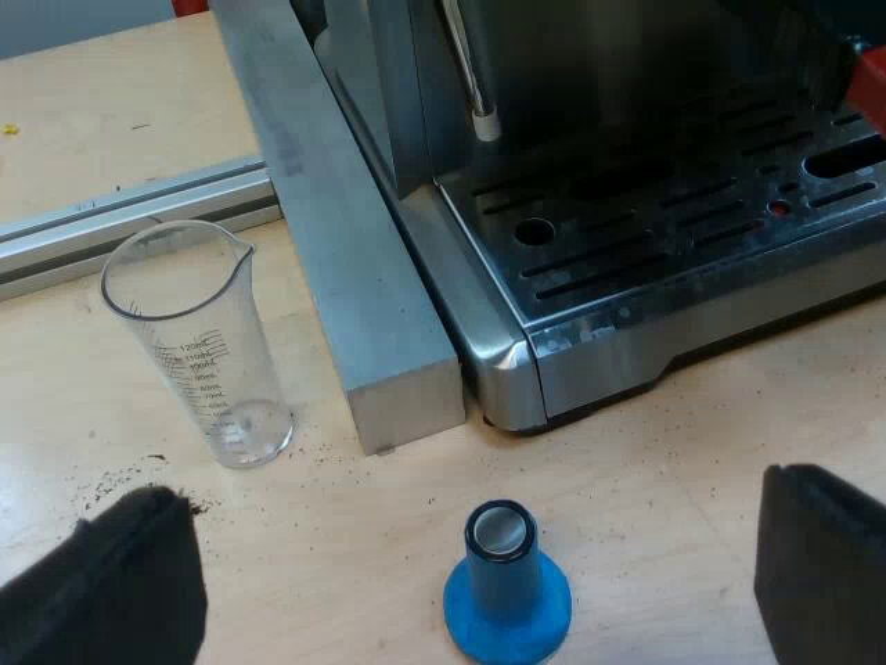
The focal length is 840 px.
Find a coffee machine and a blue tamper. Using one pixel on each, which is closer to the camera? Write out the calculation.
Coffee machine: at (665, 222), depth ≈ 39.4 cm
Blue tamper: at (507, 596), depth ≈ 29.8 cm
Depths: 29.8 < 39.4
Closer: blue tamper
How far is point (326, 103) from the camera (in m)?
0.484
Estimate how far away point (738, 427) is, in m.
0.383
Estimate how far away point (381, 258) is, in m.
0.403
